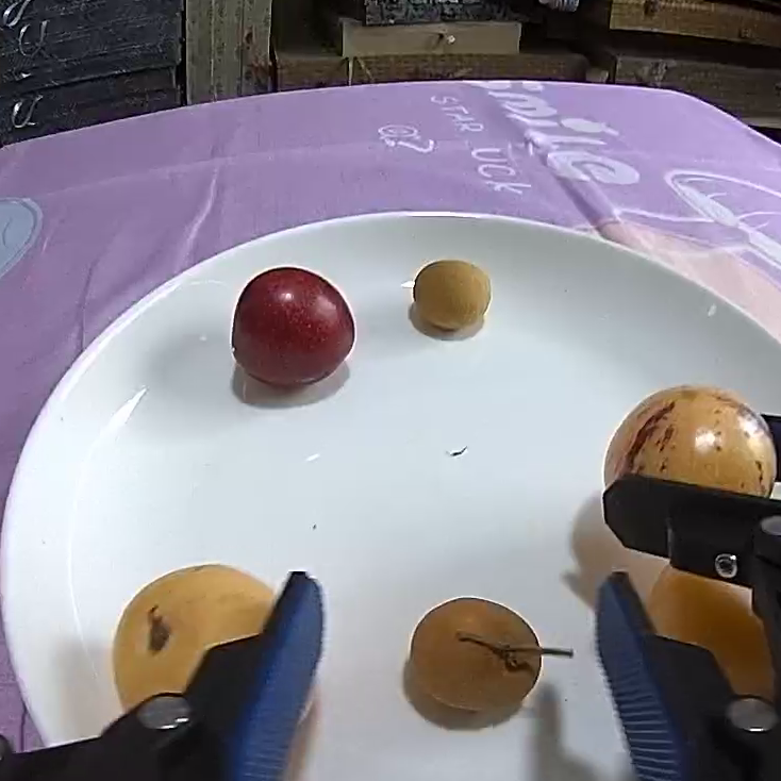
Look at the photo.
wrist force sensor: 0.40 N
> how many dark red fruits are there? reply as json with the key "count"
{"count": 1}
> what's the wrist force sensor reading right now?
0.40 N
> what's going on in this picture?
a gripper with blue-padded fingers is over a white plate holding several round fruits, set on a purple printed tablecloth.
> what's the real distance the stem at (511,653) to the white plate at (414,485)
Measure in cm. Round it. Digits only.
8
